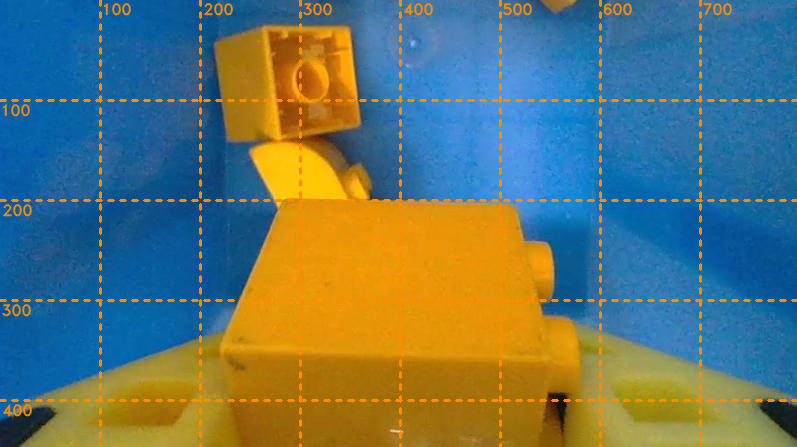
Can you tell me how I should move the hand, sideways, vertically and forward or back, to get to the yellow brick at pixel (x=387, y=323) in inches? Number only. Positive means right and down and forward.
[-0.1, -0.9, -0.7]

